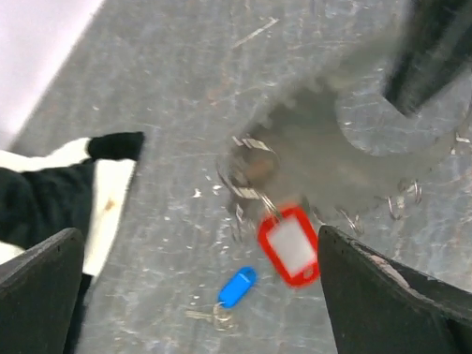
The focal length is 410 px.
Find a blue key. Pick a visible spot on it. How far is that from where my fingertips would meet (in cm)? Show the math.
Where the fingertips would meet: pixel (198, 236), depth ≈ 14.9 cm
Blue key: pixel (238, 287), depth ≈ 40.5 cm
Forward = object depth - fingertip depth = 40.5 - 14.9 = 25.6 cm
Right of the fingertips ≈ 3.6 cm
Down from the fingertips ≈ 8.3 cm
Straight-line distance = √(forward² + right² + down²) = √(25.6² + 3.6² + 8.3²) = 27.2 cm
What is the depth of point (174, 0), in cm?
62.5
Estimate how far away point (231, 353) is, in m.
0.390
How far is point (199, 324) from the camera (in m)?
0.414
